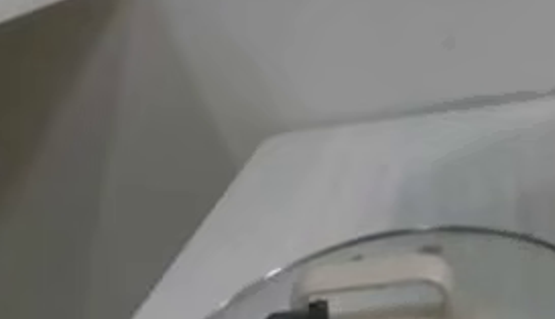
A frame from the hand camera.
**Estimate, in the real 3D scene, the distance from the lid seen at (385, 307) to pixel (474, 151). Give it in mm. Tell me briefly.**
The segment joining the lid seen at (385, 307) and pixel (474, 151) has a length of 276 mm.

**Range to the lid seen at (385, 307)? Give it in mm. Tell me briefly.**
The lid seen at (385, 307) lies at roughly 360 mm from the camera.

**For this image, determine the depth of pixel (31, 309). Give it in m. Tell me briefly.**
From the lens, pixel (31, 309) is about 0.998 m away.

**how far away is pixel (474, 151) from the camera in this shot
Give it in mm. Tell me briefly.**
Along the camera's viewing axis, pixel (474, 151) is 592 mm out.

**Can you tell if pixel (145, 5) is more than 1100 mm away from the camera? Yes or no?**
No.

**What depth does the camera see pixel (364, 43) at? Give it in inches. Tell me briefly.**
Pixel (364, 43) appears at a camera distance of 27.8 in.

